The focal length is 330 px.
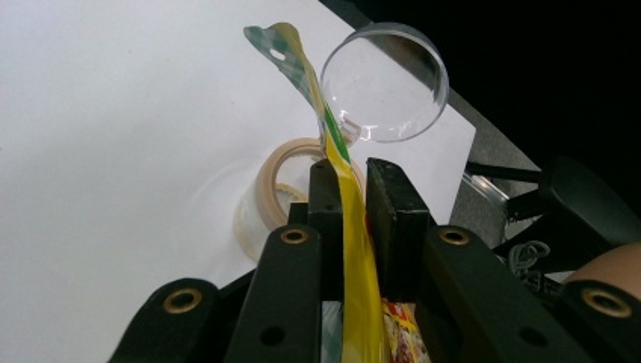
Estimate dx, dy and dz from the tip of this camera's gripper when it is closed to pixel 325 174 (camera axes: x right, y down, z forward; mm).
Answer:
(-8, -9, -6)

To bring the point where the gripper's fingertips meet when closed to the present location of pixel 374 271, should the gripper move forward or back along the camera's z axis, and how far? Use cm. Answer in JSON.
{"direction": "back", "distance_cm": 2.4}

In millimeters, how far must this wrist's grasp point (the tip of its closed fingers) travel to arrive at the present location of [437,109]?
120

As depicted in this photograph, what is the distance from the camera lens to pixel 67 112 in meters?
0.262

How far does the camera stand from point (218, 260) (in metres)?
0.268

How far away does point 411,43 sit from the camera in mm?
181

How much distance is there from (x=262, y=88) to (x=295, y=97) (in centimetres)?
3.8

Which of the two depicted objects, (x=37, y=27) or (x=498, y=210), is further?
(x=498, y=210)

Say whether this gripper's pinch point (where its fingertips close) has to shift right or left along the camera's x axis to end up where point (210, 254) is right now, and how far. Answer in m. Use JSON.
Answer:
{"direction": "left", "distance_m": 0.099}

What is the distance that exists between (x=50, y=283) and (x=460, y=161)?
437 millimetres

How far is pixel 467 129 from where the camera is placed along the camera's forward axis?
463mm

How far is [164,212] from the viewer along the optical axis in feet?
0.867

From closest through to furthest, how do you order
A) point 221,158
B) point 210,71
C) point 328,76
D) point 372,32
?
point 372,32
point 328,76
point 221,158
point 210,71

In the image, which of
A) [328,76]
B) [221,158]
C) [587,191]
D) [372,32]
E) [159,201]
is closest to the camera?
[372,32]

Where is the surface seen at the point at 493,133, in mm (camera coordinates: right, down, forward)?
(840, -226, 1566)

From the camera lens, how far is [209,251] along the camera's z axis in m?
0.268

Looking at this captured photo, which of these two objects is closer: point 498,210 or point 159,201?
point 159,201

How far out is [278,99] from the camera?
35.1cm

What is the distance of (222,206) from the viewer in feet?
0.937

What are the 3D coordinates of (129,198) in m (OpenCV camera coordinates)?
(-0.150, 0.014, 0.257)

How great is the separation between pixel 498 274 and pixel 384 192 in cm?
3.4

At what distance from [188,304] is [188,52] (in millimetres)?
325

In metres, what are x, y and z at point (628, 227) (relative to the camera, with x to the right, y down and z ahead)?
(0.358, 0.054, 0.376)

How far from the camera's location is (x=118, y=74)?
290mm

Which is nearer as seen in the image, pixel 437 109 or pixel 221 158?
pixel 437 109

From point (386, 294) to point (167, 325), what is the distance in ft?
0.174

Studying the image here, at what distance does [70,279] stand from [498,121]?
1352 millimetres
